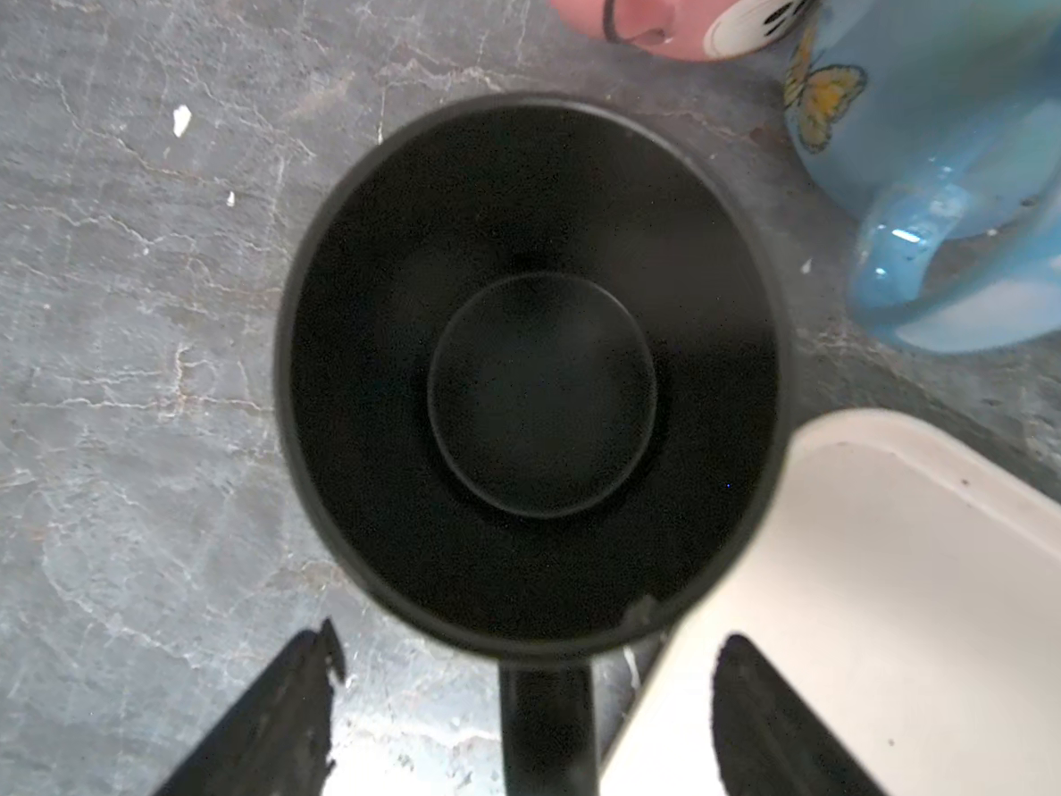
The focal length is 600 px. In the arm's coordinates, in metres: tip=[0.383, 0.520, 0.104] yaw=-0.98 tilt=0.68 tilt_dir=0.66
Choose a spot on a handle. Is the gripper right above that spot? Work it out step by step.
Handle: pixel (549, 746)
Going straight down, the gripper lands at: (514, 660)
Gap right in the image ≈ 0.005 m
Gap up in the image ≈ -0.016 m
Image right, in the arm's axes = (cos(yaw), sin(yaw)) = (cos(-0.98), sin(-0.98)) = (0.557, -0.830)
Image up, in the arm's axes = (-sin(yaw), cos(yaw)) = (0.830, 0.557)
Move = gap right * image right + gap up * image up = 0.005 * (0.557, -0.830) + (-0.016) * (0.830, 0.557) = (-0.010, -0.013) m
Goal = tip + move = (0.383, 0.520) + (-0.010, -0.013) = (0.373, 0.507) m
Length of the move = sqrt((-0.010)^2 + (-0.013)^2) = 0.016 m
Lined up (within 0.02 m)? 0.016 < 0.02, so yes
